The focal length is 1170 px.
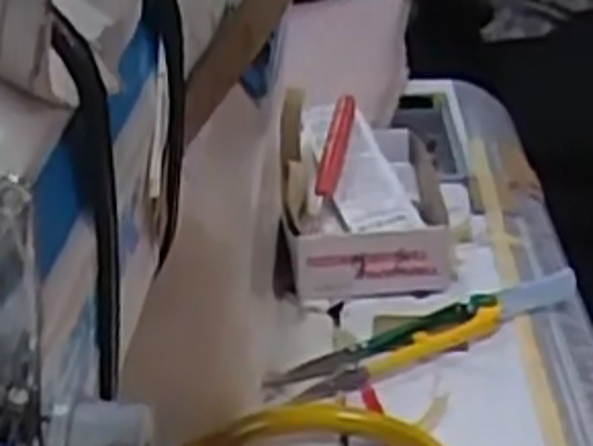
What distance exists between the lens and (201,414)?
42.2 centimetres

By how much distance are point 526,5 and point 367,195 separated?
726 millimetres

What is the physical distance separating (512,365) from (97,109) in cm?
31.8

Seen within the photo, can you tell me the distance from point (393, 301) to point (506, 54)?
0.61m

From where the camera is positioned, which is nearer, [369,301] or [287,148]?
[369,301]

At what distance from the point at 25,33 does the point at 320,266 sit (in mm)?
358

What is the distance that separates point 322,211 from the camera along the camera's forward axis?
0.55m

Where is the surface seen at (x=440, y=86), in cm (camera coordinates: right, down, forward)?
(8.4, -8.0, 67.9)

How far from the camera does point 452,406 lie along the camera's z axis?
438 millimetres

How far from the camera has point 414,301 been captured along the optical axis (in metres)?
0.51

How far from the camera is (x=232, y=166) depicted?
1.120 feet

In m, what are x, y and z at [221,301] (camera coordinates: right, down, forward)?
(-0.025, 0.027, 0.400)

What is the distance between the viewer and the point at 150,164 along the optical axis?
21.9 cm

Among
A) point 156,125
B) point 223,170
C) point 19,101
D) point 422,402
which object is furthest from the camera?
point 422,402

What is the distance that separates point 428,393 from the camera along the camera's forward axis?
446 millimetres

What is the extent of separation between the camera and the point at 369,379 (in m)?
0.45

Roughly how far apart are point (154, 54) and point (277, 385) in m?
0.25

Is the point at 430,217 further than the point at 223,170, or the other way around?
the point at 430,217

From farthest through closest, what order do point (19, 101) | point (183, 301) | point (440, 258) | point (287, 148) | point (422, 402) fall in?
point (287, 148), point (440, 258), point (422, 402), point (183, 301), point (19, 101)

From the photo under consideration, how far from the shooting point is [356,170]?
1.834 feet

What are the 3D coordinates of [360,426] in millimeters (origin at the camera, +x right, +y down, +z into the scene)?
(23, 72, 416)

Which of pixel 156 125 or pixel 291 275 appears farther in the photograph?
pixel 291 275

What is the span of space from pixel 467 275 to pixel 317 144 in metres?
0.10
